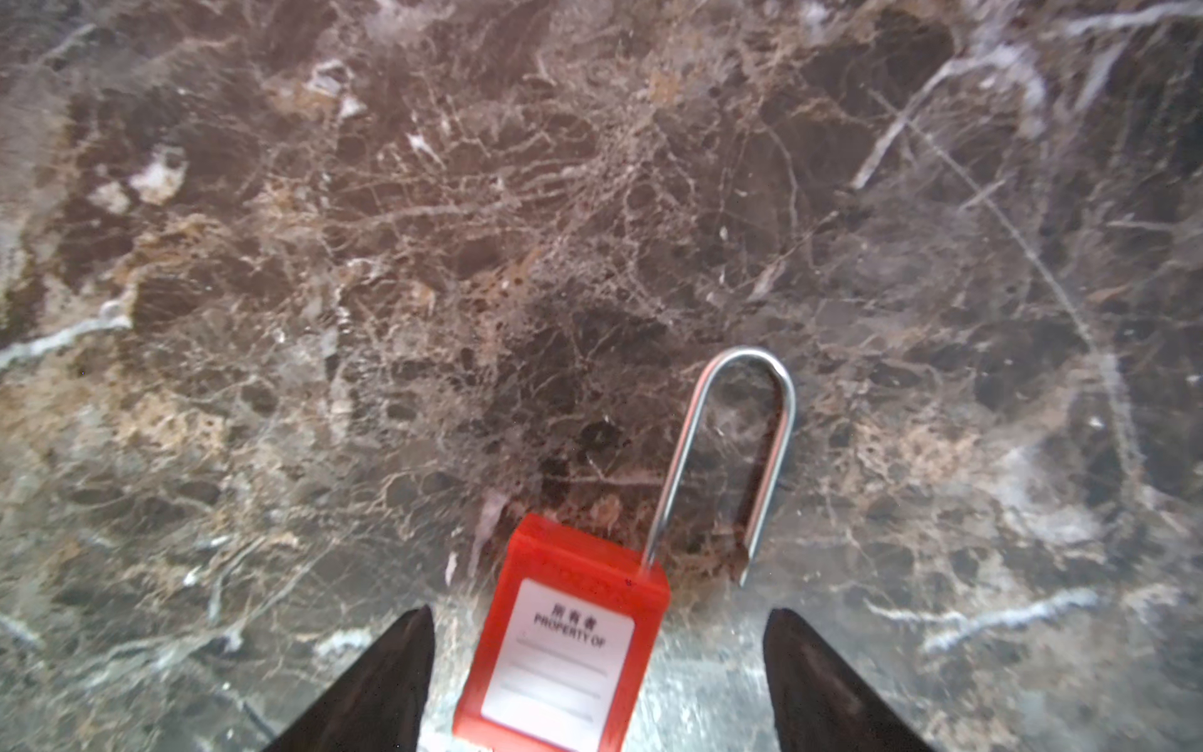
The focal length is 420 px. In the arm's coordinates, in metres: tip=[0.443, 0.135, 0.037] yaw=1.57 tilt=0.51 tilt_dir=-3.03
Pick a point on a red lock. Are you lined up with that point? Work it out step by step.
Red lock: pixel (566, 650)
Going straight down, the gripper lands at: (592, 626)
Offset right in the picture ≈ -0.006 m
Offset up in the picture ≈ -0.005 m
Picture right, in the arm's axes = (cos(yaw), sin(yaw)) = (cos(1.57), sin(1.57)) = (0.001, 1.000)
Picture up, in the arm's axes = (-sin(yaw), cos(yaw)) = (-1.000, 0.001)
Move = offset right × picture right + offset up × picture up = -0.006 × (0.001, 1.000) + (-0.005) × (-1.000, 0.001) = (0.005, -0.006) m
Goal = tip + move = (0.443, 0.135) + (0.005, -0.006) = (0.448, 0.129) m
Length of the move = √(0.005² + (-0.006)²) = 0.008 m
Lined up (within 0.02 m)? 0.008 < 0.02, so yes
